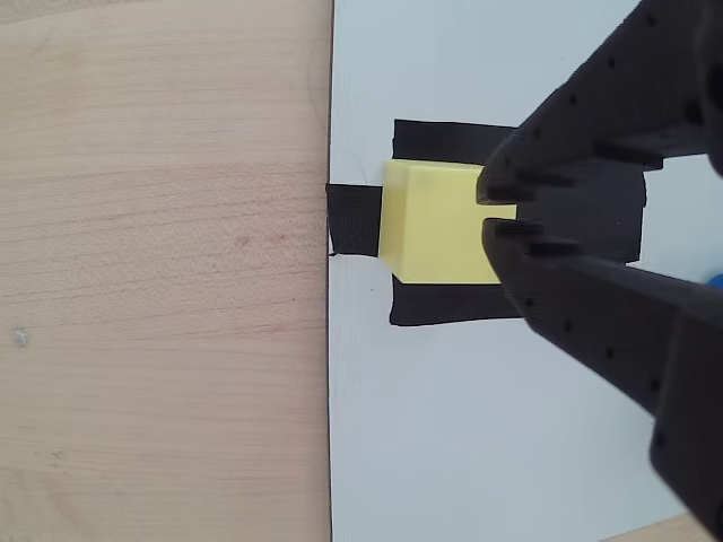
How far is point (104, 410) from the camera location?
0.937 ft

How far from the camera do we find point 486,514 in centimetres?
32.1

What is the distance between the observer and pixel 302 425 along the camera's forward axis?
0.30m

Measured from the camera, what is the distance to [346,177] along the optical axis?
277 millimetres

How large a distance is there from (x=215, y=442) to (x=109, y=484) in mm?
47

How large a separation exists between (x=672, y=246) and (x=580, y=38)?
101 millimetres

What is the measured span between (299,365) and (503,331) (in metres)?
0.08

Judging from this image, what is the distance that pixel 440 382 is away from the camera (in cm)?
30.3

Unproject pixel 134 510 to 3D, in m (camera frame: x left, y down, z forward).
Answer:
(0.104, 0.101, 0.297)

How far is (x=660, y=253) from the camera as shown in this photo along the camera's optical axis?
31.9cm

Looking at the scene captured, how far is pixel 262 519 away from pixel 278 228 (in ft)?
0.41

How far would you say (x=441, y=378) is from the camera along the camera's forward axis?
0.992 feet

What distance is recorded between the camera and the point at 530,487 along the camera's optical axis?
322 millimetres

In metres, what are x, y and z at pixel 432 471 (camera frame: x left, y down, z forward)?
(-0.019, 0.086, 0.311)
